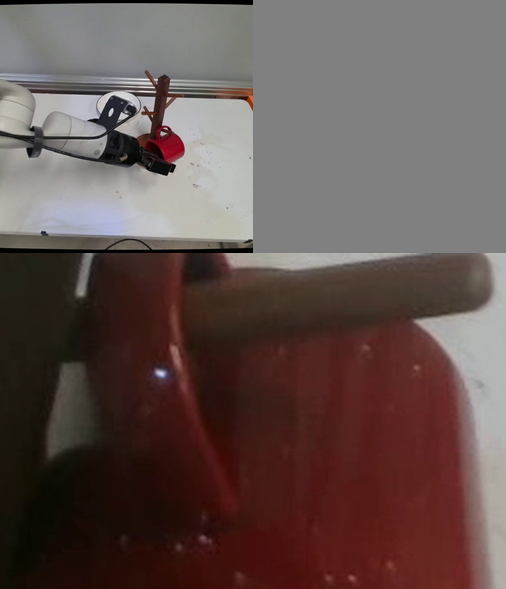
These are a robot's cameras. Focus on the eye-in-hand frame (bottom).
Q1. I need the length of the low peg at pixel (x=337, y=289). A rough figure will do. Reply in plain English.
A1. 5cm, roughly.

